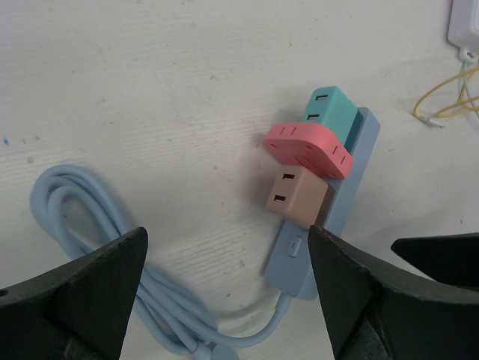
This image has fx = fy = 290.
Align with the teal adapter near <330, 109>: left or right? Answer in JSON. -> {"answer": "right"}
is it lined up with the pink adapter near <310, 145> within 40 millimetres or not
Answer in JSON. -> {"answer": false}
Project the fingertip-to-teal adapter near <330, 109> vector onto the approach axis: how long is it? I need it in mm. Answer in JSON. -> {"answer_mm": 107}
